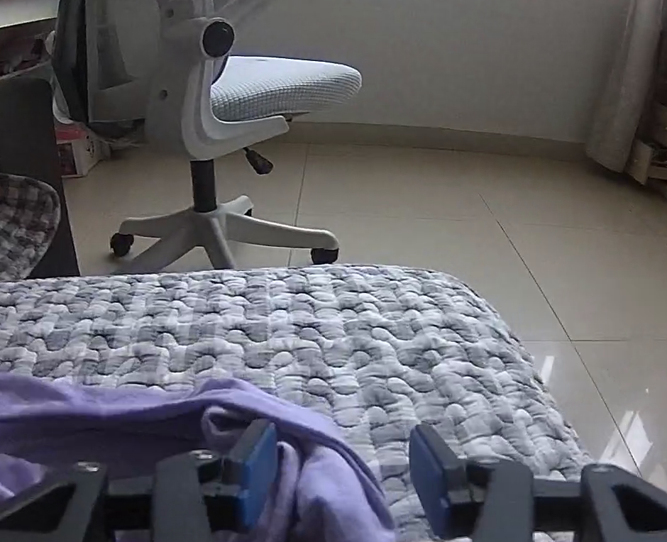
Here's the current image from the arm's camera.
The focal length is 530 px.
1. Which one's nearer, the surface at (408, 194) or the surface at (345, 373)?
surface at (345, 373)
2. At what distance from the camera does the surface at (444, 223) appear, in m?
1.490
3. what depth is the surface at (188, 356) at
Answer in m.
0.310
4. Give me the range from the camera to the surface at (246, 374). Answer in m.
0.297
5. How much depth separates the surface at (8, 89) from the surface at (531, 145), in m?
1.492
